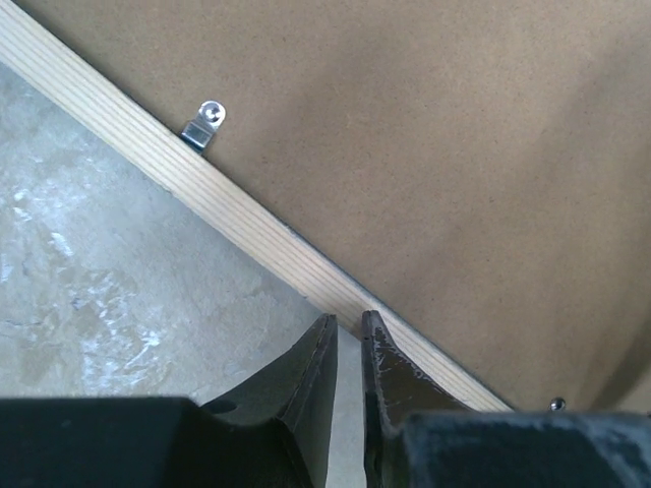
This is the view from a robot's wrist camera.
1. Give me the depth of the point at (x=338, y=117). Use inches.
6 in.
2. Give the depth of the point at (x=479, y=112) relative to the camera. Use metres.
0.15 m.
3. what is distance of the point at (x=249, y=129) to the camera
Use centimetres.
15 cm.
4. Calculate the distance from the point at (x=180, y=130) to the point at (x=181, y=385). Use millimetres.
90 mm.
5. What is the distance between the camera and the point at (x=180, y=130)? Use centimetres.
15 cm.
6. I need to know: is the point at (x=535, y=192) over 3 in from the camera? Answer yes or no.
Yes.
